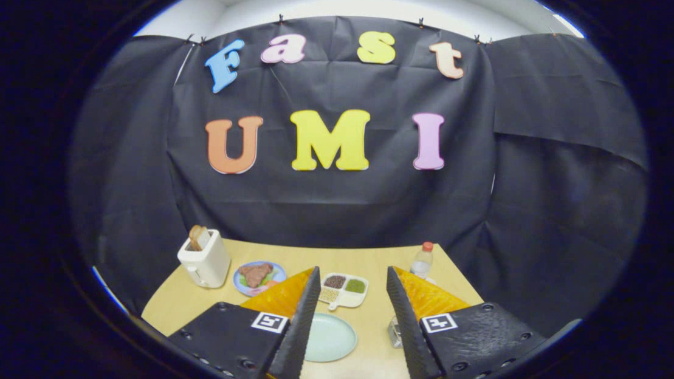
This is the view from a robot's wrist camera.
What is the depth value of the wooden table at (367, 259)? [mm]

748

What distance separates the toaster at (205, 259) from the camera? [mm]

462

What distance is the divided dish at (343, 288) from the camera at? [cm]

57

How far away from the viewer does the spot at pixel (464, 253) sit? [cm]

93

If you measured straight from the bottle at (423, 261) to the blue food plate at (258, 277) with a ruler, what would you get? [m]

0.54

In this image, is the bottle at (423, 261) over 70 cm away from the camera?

No.

